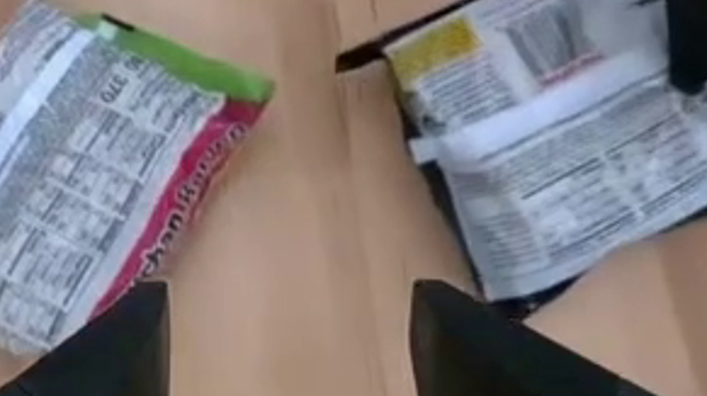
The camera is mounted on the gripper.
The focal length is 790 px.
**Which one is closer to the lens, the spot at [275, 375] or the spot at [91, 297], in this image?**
The spot at [91, 297].

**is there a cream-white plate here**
Nope.

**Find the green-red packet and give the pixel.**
[61, 171]

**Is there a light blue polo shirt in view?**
Nope.

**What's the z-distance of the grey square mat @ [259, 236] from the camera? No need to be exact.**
Can't see any grey square mat.

